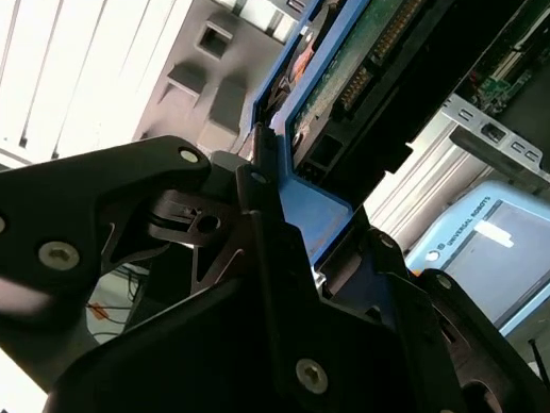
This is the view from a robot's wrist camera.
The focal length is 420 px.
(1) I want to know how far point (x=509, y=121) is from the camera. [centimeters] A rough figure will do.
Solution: 45 centimeters.
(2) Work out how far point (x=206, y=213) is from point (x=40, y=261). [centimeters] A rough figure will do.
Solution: 5 centimeters.
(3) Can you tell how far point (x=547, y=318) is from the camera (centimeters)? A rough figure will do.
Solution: 188 centimeters.
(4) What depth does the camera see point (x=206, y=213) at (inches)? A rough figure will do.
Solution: 4 inches.
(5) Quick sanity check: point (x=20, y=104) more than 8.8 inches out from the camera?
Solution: Yes.
